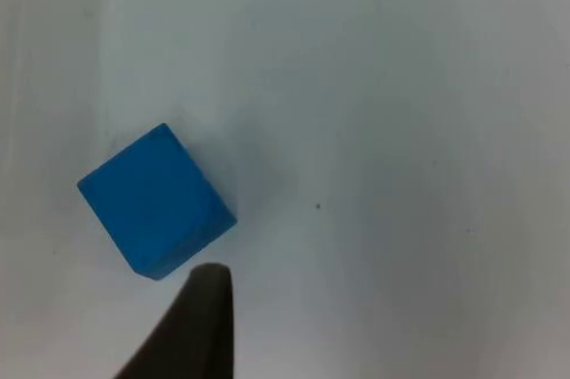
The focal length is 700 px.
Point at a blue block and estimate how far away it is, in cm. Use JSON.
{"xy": [158, 214], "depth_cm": 30.6}
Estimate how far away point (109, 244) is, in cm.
35.5
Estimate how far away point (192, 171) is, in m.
0.311
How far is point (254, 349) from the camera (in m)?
0.334
